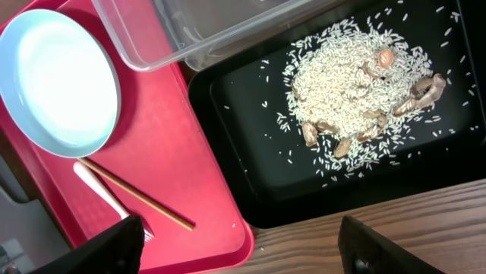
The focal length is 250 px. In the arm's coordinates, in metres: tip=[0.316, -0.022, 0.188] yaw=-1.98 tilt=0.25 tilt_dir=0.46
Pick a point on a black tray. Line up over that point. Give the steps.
Black tray: at (282, 197)
Spot straight below the gripper: (275, 123)
Offset right in the image ≈ 0.013 m
Offset up in the image ≈ -0.093 m
Image right, in the arm's axes = (cos(yaw), sin(yaw)) = (cos(-1.98), sin(-1.98)) = (-0.398, -0.917)
Image up, in the arm's axes = (-sin(yaw), cos(yaw)) = (0.917, -0.398)
Move = offset right · image right + offset up · image up = 0.013 · (-0.398, -0.917) + (-0.093) · (0.917, -0.398) = (-0.090, 0.025) m
New position = tip + move = (0.316, -0.022) + (-0.090, 0.025) = (0.226, 0.003) m
Distance to move = √((-0.090)² + 0.025²) = 0.093 m
Lined up before the move (within 0.02 m)? 0.093 ≥ 0.02, so no
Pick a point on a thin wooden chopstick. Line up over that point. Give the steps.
Thin wooden chopstick: at (83, 160)
Spot straight below the gripper: (275, 123)
Offset right in the image ≈ -0.268 m
Offset up in the image ≈ -0.067 m
Image right, in the arm's axes = (cos(yaw), sin(yaw)) = (cos(-1.98), sin(-1.98)) = (-0.398, -0.917)
Image up, in the arm's axes = (-sin(yaw), cos(yaw)) = (0.917, -0.398)
Move = offset right · image right + offset up · image up = -0.268 · (-0.398, -0.917) + (-0.067) · (0.917, -0.398) = (0.045, 0.272) m
New position = tip + move = (0.316, -0.022) + (0.045, 0.272) = (0.361, 0.250) m
Distance to move = √(0.045² + 0.272²) = 0.276 m
Lined up before the move (within 0.02 m)? 0.276 ≥ 0.02, so no
